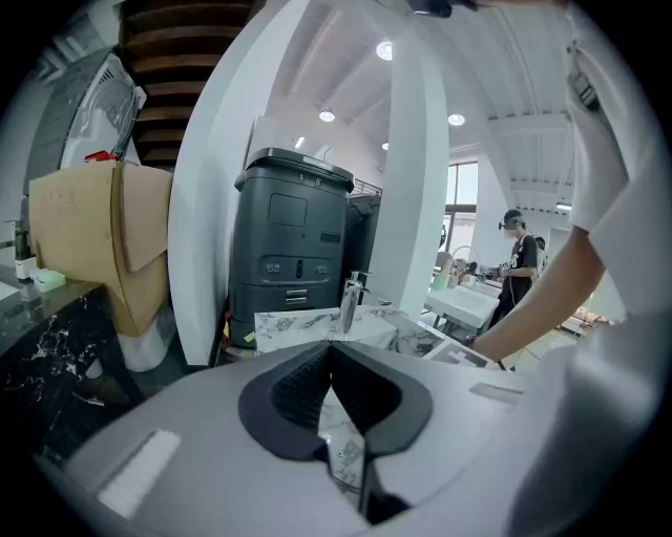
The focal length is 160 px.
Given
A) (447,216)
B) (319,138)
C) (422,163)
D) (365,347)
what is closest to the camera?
(365,347)

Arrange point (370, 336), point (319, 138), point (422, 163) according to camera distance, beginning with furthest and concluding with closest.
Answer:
point (319, 138) > point (422, 163) > point (370, 336)

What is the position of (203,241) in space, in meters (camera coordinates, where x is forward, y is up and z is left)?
(0.539, 0.101, 0.527)

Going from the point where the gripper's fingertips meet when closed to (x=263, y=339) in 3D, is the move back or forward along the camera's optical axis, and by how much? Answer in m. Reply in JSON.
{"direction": "forward", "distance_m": 0.164}

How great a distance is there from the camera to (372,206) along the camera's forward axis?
3.270ft

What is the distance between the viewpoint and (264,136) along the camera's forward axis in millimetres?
1251

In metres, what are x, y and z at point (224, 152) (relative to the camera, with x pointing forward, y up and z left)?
(0.579, 0.553, 0.523)

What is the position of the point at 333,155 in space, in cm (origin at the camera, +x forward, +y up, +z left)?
(475.0, 377.8, -3.7)

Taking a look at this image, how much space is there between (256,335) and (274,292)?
1.309 ft

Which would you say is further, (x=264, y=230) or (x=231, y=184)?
(x=231, y=184)

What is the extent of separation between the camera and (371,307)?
517 mm

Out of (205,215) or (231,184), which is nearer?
(205,215)

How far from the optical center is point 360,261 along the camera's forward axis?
1.076 m

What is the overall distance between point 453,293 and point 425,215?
0.709 m

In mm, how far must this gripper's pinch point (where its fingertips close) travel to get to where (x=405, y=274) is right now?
566

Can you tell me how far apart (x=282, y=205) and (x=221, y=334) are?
83.8 cm

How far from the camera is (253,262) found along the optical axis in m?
0.615

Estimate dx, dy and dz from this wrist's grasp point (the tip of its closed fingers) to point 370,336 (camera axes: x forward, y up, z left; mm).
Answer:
(304, -141, -97)

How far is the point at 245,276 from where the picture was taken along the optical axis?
621mm

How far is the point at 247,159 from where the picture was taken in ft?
4.112

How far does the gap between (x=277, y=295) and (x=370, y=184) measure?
20.564 feet

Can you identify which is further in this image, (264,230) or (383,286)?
(383,286)

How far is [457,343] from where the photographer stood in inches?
6.03

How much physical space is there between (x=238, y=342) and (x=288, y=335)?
494mm

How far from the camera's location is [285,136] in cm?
402.3

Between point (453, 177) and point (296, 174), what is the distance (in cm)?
670.0

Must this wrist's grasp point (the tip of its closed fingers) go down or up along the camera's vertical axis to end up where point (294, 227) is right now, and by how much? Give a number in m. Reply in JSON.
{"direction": "up", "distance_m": 0.221}
